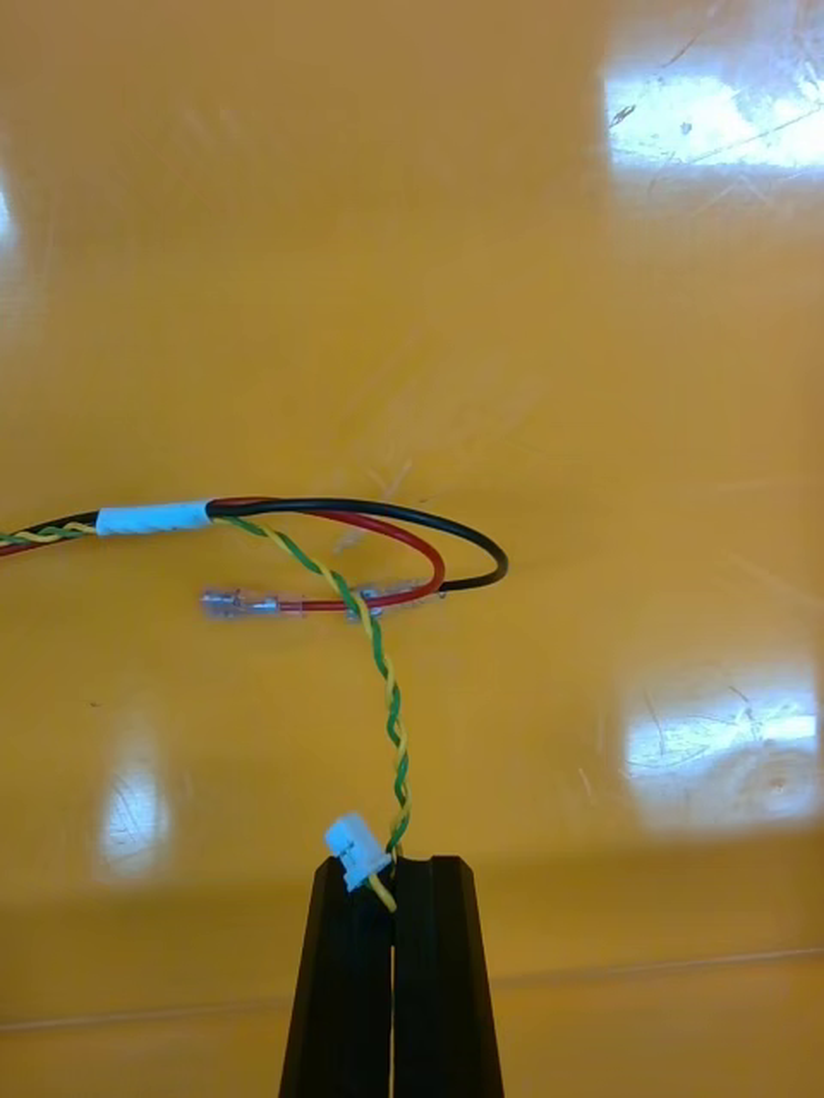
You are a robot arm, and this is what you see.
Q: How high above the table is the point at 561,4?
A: Approx. 0.0 centimetres
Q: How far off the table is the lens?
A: Approx. 13.9 centimetres
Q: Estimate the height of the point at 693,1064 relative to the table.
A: Approx. 2.3 centimetres
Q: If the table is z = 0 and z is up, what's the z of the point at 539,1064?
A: Approx. 2.0 centimetres
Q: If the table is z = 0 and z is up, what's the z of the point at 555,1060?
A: Approx. 1.9 centimetres
